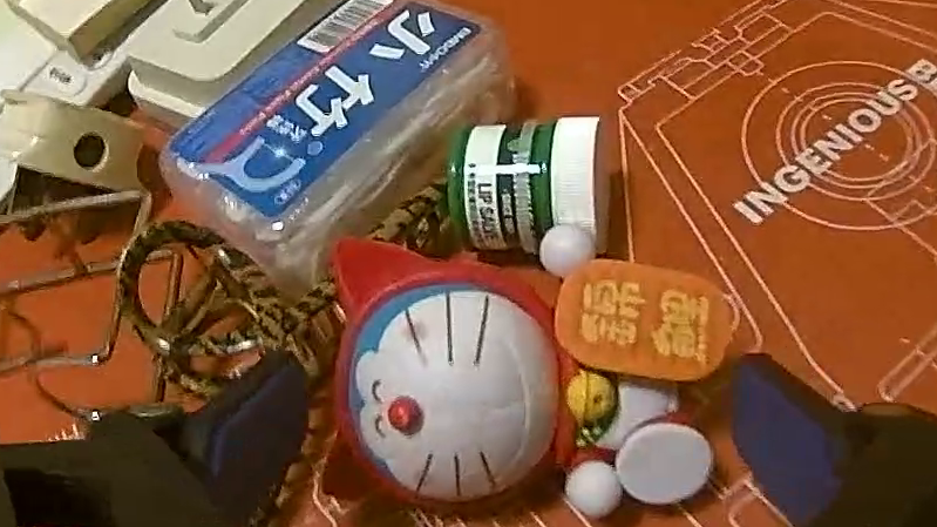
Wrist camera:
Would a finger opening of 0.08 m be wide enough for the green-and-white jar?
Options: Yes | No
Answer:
Yes
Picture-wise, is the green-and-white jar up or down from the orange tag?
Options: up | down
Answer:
up
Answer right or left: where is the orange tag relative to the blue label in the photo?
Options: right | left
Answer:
right
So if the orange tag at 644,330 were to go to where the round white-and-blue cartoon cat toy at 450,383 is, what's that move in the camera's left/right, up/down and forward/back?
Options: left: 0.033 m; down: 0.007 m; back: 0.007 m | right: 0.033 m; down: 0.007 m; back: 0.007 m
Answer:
left: 0.033 m; down: 0.007 m; back: 0.007 m
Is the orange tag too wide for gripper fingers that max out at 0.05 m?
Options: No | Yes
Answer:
No
